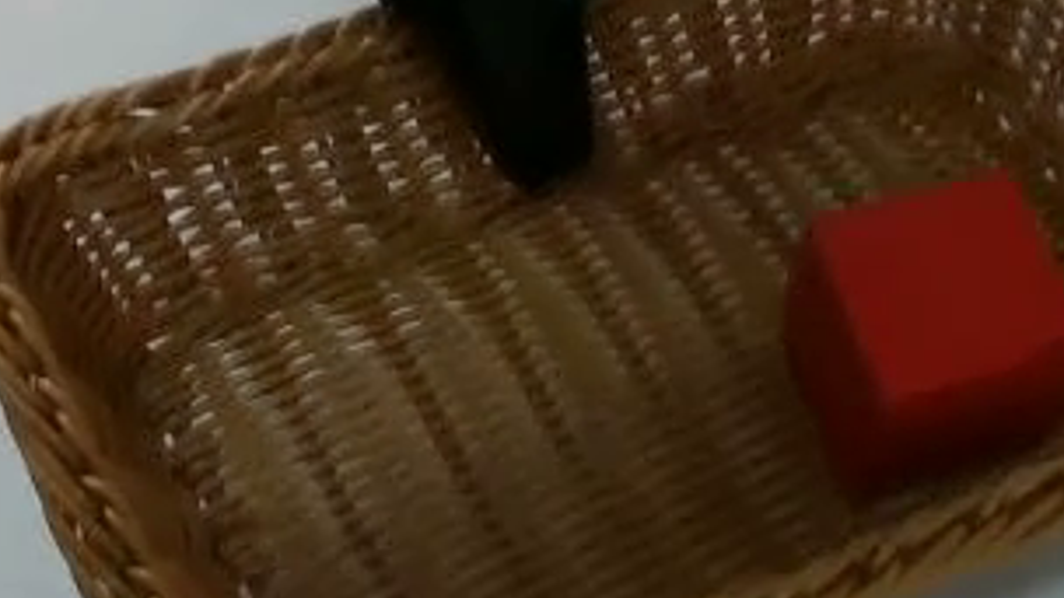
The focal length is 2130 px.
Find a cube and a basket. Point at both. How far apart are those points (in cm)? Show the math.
Cube: at (932, 330), depth ≈ 48.3 cm
Basket: at (687, 344), depth ≈ 54.7 cm
Offset in the image plane ≈ 5.3 cm
Depth offset = 54.7 - 48.3 = 6.4 cm
Straight-line distance = √(offset in the image plane² + depth offset²) = √(5.3² + 6.4²) = 8.3 cm
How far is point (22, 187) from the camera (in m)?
0.490
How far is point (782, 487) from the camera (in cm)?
52.5
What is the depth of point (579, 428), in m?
0.534
